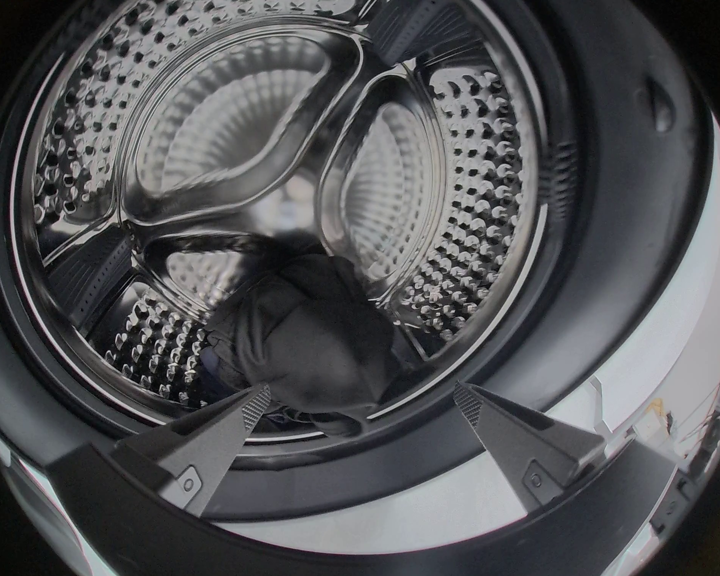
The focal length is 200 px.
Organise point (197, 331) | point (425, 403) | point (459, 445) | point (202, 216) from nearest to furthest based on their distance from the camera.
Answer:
point (459, 445) → point (425, 403) → point (202, 216) → point (197, 331)

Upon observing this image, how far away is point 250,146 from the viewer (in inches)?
6.72

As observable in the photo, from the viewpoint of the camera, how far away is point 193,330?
0.263 m

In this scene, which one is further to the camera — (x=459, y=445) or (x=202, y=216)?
(x=202, y=216)

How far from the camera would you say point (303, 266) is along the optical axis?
0.687ft

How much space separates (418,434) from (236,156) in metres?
0.337

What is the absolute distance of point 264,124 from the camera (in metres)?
0.163

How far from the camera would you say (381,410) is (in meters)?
0.172

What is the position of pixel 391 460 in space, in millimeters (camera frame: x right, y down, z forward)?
(28, 149, 135)

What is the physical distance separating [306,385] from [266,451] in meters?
0.077

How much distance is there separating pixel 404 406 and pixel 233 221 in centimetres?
28.4

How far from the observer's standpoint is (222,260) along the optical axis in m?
0.249

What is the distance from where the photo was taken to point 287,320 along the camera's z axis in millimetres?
157

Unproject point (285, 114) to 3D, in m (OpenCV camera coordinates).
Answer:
(-0.079, -0.188, 0.161)

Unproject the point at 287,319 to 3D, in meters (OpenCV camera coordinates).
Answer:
(-0.061, 0.027, 0.157)

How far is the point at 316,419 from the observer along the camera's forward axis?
0.491 ft

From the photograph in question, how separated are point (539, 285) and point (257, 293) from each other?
22.7cm

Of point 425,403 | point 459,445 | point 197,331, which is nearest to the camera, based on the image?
point 459,445

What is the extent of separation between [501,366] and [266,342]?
183 millimetres

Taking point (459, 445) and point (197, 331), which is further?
point (197, 331)

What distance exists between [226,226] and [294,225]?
0.090 metres

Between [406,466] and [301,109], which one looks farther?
[301,109]

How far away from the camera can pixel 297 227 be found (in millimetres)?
243
